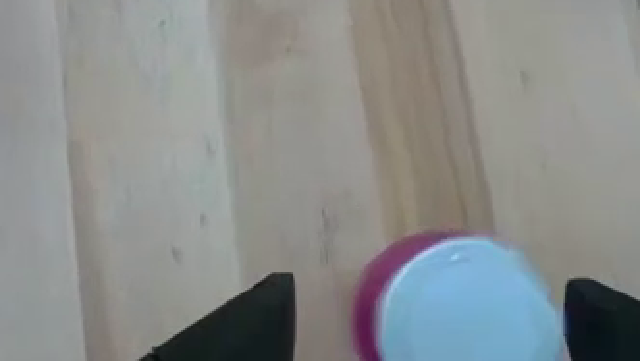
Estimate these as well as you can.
Query: Distance, please: fingertips to the white cap at pixel (471, 333). Measure in m.
Result: 0.020 m
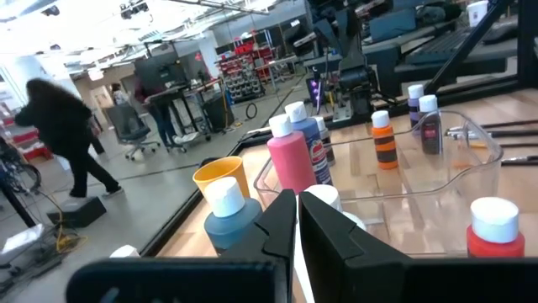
Query: Distance, please: fingertips to the pink bottle at pixel (288, 150). Measure in m.
Result: 0.237 m
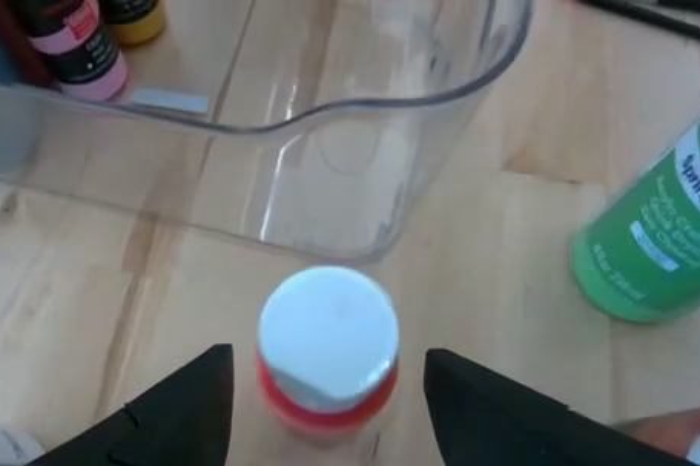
Query: Distance, please: fingertips to the white cap at pixel (327, 328). Measure in m.
Result: 0.019 m
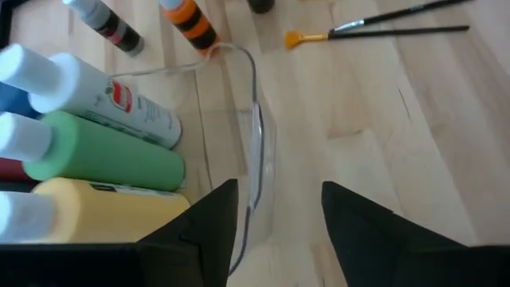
Query: Distance, please: fingertips to the white cap at pixel (25, 132). Measure in m.
Result: 0.167 m
